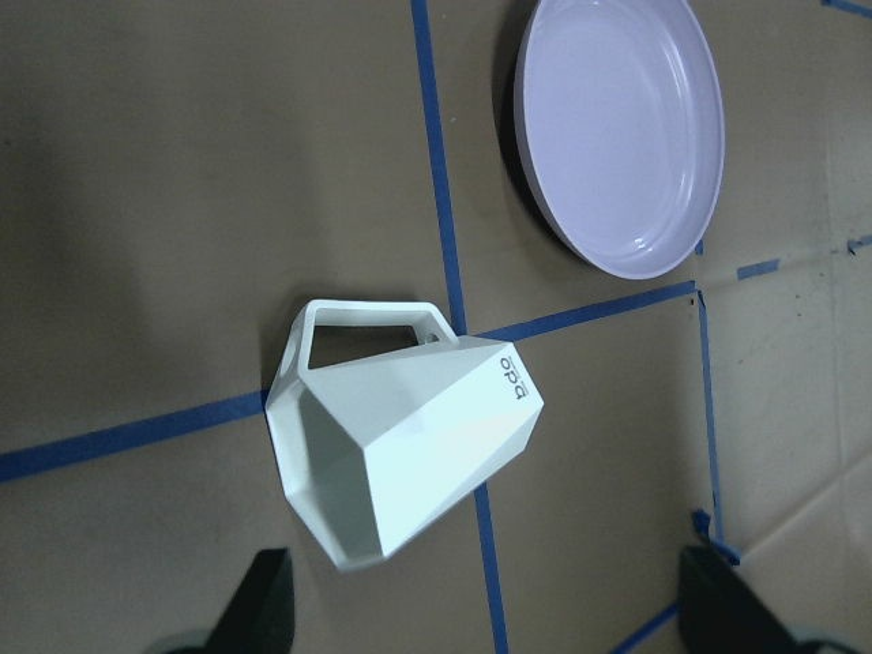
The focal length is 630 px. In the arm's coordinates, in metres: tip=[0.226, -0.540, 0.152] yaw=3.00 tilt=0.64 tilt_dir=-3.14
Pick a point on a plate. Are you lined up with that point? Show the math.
Plate: at (628, 128)
Going straight down, the gripper lands at: (287, 462)
Gap right in the image ≈ 0.248 m
Gap up in the image ≈ 0.181 m
Image right, in the arm's axes = (cos(yaw), sin(yaw)) = (cos(3.00), sin(3.00)) = (-0.990, 0.141)
Image up, in the arm's axes = (-sin(yaw), cos(yaw)) = (-0.141, -0.990)
Move = gap right × image right + gap up × image up = 0.248 × (-0.990, 0.141) + 0.181 × (-0.141, -0.990) = (-0.271, -0.144) m
Target = tip + move = (0.226, -0.540) + (-0.271, -0.144) = (-0.045, -0.684) m
Length of the move = √((-0.271)² + (-0.144)²) = 0.307 m
Lined up (within 0.02 m)? 0.307 ≥ 0.02, so no
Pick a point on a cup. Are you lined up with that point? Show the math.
Cup: at (408, 443)
Going straight down, the gripper lands at: (287, 462)
Gap right in the image ≈ 0.027 m
Gap up in the image ≈ 0.012 m
Image right, in the arm's axes = (cos(yaw), sin(yaw)) = (cos(3.00), sin(3.00)) = (-0.990, 0.141)
Image up, in the arm's axes = (-sin(yaw), cos(yaw)) = (-0.141, -0.990)
Move = gap right × image right + gap up × image up = 0.027 × (-0.990, 0.141) + 0.012 × (-0.141, -0.990) = (-0.028, -0.008) m
Target = tip + move = (0.226, -0.540) + (-0.028, -0.008) = (0.198, -0.548) m
Length of the move = √((-0.028)² + (-0.008)²) = 0.029 m
Lined up (within 0.02 m)? 0.029 ≥ 0.02, so no
